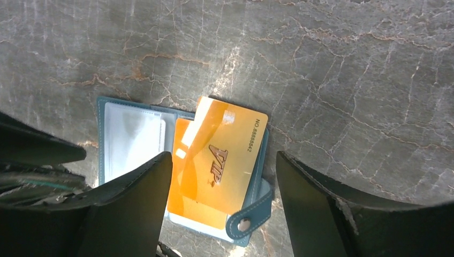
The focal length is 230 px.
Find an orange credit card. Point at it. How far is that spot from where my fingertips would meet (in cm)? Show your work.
Where the fingertips would meet: pixel (223, 156), depth ≈ 14.9 cm
Orange credit card: pixel (222, 136), depth ≈ 17.5 cm
Forward = object depth − fingertip depth = 17.5 − 14.9 = 2.6 cm
Right of the fingertips ≈ -0.1 cm
Down from the fingertips ≈ -1.2 cm
Straight-line distance = √(forward² + right² + down²) = √(2.6² + (-0.1)² + (-1.2)²) = 2.9 cm
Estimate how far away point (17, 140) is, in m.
0.162
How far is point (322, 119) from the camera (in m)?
0.160
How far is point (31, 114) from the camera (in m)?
0.250
